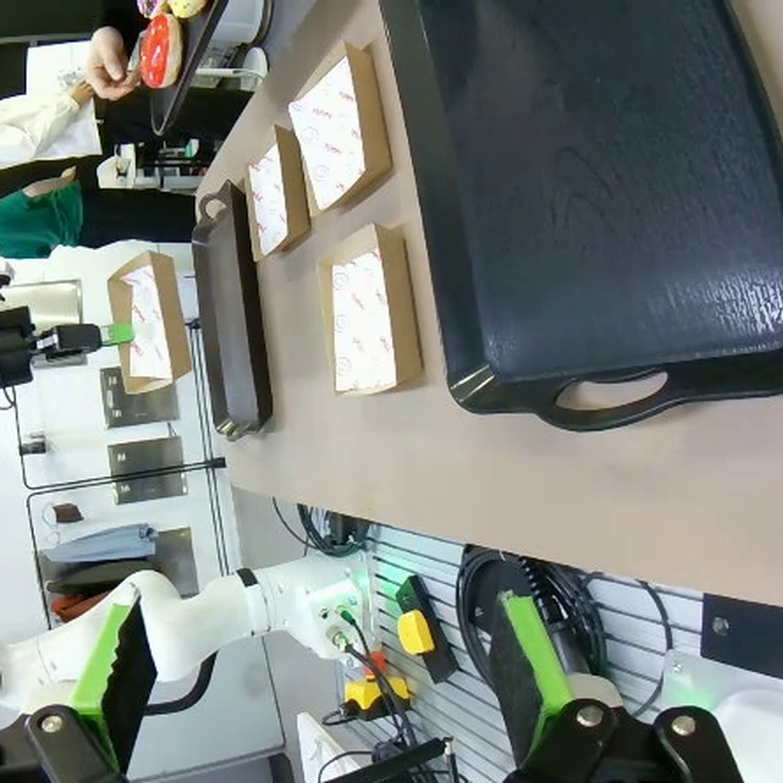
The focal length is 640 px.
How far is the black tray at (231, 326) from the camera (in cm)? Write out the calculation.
Real size ~ 39.9 cm
Edges: (216, 192), (245, 433)
Size in the image = sqrt((245 - 216)**2 + (433 - 192)**2) = 243 px
Depth = focal length * real size / size in the image = 640 * 39.9 / 243 = 105.1 cm
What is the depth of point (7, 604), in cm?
372.0
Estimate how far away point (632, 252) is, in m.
0.313
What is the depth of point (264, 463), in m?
1.000
